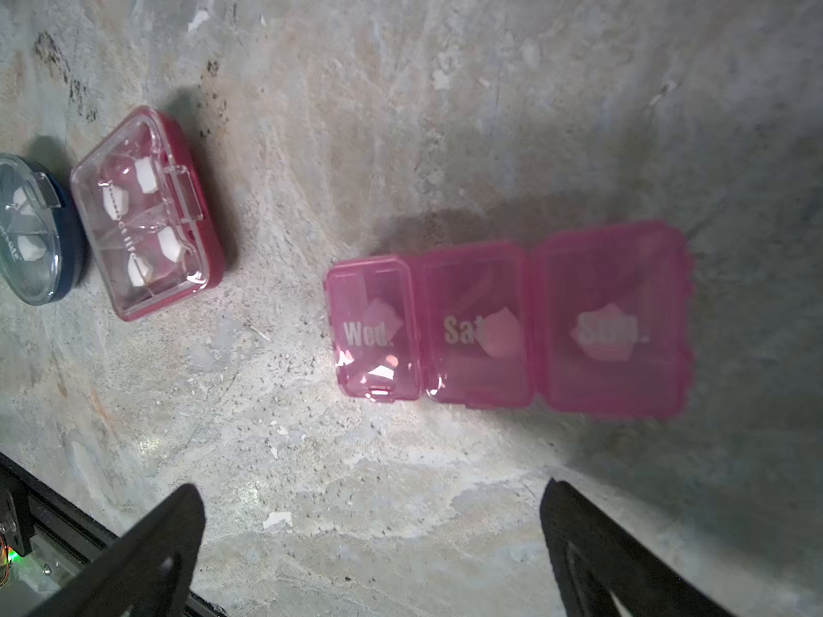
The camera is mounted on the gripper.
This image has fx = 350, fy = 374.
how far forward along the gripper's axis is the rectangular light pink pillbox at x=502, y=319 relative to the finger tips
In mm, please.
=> 18 mm in the pointing direction.
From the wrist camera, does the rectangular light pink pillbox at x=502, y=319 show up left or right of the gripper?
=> Going by the photo, right.
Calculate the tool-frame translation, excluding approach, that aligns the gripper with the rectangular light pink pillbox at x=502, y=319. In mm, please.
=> The gripper should go 36 mm right and 44 mm up.
